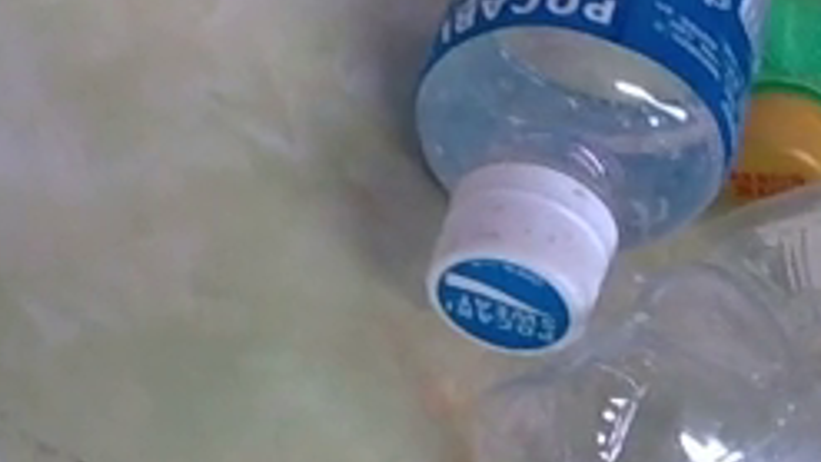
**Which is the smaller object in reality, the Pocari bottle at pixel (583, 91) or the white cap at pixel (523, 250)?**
white cap

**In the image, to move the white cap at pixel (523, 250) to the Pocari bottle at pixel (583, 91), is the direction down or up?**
up

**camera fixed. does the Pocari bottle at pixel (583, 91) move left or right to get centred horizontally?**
left

